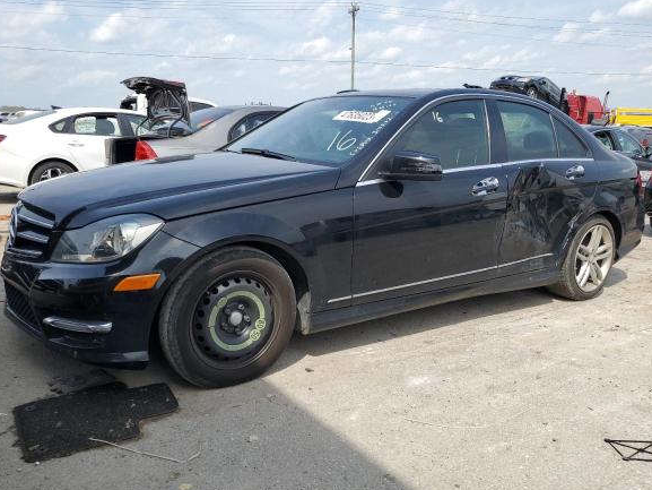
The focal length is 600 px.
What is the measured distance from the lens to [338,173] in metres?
3.51

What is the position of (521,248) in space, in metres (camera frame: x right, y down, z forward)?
(1.44, 0.03, 4.42)

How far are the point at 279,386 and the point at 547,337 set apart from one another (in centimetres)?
204

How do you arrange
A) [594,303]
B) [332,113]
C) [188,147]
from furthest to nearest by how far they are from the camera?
1. [188,147]
2. [594,303]
3. [332,113]

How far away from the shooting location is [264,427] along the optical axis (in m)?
2.88

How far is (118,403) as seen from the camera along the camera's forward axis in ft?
9.93

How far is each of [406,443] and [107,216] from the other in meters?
1.81

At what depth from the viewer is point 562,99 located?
53.5ft

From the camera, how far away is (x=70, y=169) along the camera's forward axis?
366 inches

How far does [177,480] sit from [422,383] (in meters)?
1.54

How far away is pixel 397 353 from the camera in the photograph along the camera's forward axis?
3840mm

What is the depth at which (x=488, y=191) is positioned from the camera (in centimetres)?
411

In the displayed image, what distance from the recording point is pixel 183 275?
2983mm

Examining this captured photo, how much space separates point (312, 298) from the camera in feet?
11.3

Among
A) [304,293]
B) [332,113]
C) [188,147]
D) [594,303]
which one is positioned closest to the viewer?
[304,293]

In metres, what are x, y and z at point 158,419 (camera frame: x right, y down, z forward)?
(-0.82, 0.86, 2.91)

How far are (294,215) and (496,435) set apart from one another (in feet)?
5.02

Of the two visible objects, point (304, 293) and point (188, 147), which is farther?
point (188, 147)

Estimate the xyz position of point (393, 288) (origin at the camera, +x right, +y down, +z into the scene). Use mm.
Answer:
(427, 271, 3761)

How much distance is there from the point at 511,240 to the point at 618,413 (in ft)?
4.91

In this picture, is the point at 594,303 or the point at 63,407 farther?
the point at 594,303

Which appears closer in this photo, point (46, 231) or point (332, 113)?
point (46, 231)

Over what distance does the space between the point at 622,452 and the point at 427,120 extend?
88.4 inches
